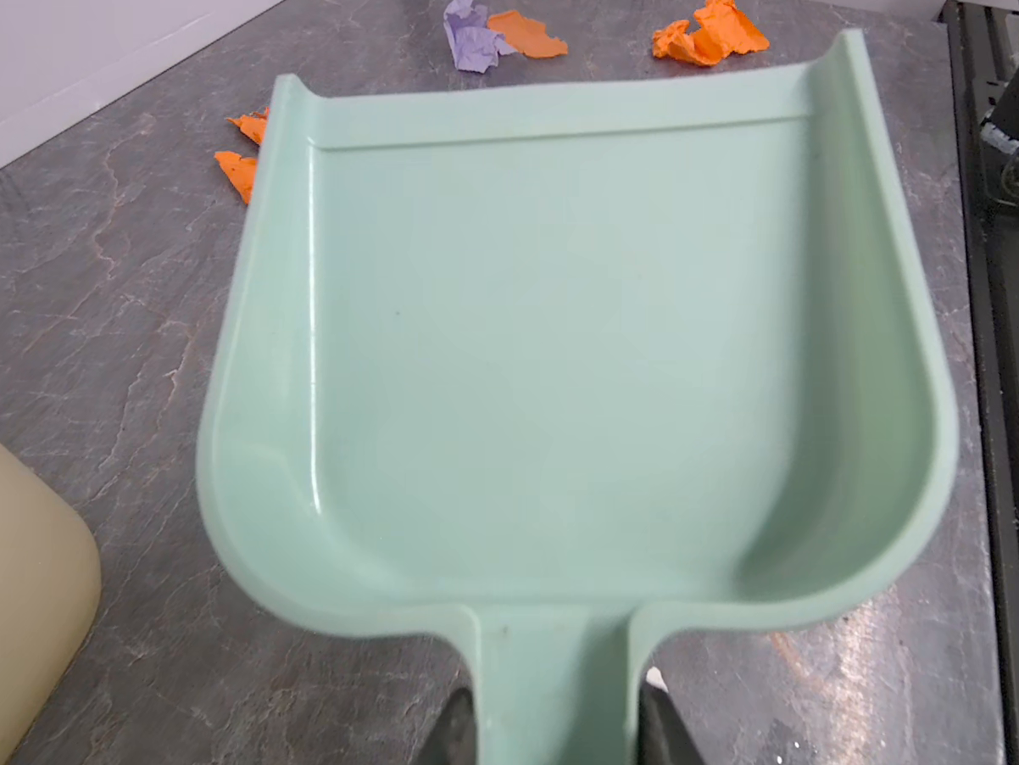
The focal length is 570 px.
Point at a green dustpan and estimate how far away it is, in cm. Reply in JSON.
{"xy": [581, 420], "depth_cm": 12.6}
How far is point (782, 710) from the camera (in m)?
0.232
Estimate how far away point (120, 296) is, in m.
0.362
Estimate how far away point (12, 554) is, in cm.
20.3
